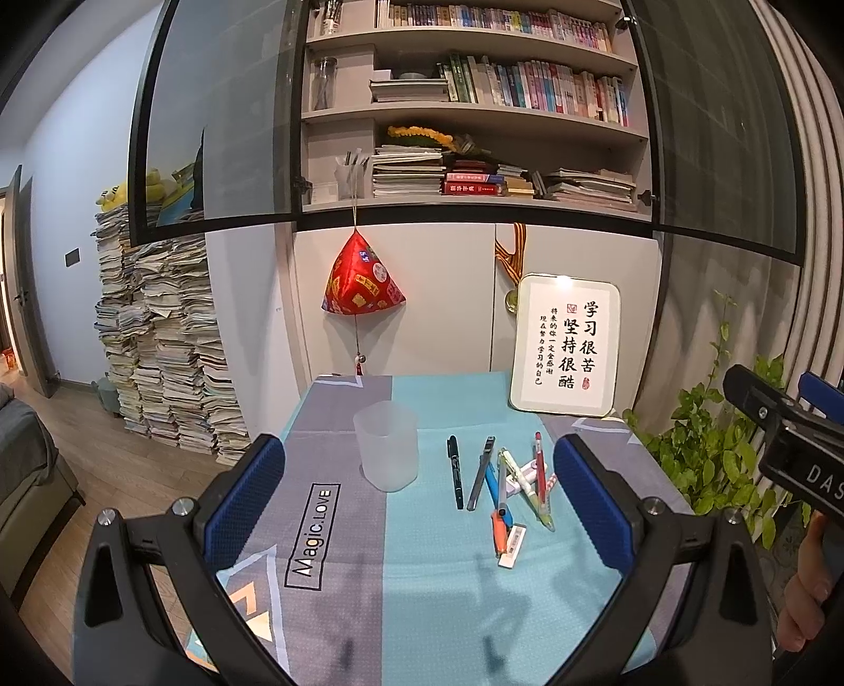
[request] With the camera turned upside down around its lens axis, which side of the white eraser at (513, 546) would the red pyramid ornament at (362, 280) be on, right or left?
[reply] right
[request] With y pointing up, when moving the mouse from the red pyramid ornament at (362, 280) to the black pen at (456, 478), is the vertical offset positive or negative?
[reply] negative
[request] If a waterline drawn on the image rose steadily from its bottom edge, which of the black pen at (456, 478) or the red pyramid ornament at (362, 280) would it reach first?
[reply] the black pen
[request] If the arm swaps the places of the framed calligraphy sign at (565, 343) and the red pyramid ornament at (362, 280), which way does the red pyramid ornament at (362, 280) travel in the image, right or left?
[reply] right
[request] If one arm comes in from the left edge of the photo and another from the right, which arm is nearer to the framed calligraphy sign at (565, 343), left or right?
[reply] right
